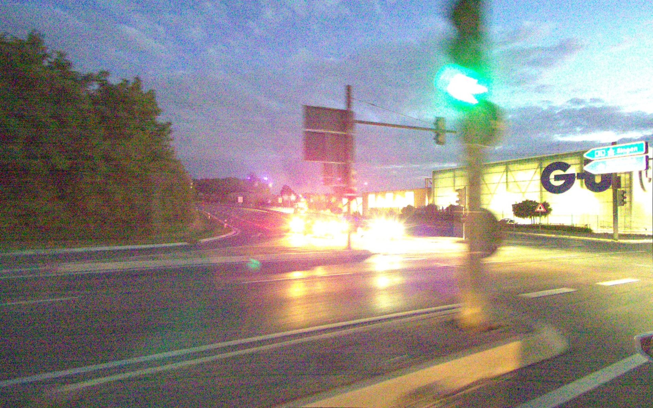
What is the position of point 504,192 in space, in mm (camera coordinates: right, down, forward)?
(32509, -2543, 61900)

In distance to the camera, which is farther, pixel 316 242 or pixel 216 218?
pixel 216 218

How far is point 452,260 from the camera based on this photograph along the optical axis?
11.7 meters

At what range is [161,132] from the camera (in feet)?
101

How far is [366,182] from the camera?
14926 millimetres

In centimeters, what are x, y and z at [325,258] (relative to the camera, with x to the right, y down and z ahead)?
(-12, 182, 1219)

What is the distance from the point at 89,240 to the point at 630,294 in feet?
77.8

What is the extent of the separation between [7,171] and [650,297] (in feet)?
92.1

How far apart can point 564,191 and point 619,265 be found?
5096 centimetres

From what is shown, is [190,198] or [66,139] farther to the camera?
[190,198]

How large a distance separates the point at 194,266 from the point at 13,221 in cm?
1420

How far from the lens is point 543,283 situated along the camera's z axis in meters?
7.52

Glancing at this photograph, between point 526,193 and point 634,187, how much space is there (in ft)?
46.9

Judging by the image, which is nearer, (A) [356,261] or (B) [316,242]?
(A) [356,261]

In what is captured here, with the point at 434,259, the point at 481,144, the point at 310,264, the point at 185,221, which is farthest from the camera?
the point at 185,221

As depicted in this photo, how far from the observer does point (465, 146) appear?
4.02 m

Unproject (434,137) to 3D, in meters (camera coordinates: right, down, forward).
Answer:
(5.50, -3.43, 17.41)

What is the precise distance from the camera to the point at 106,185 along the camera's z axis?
20870 mm

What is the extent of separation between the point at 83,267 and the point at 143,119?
26616 millimetres

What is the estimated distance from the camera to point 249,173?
12.5 metres

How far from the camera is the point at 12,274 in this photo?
329 inches

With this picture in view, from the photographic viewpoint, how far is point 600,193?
4916 cm

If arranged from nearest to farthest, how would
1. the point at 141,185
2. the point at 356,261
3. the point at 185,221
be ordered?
1. the point at 356,261
2. the point at 141,185
3. the point at 185,221
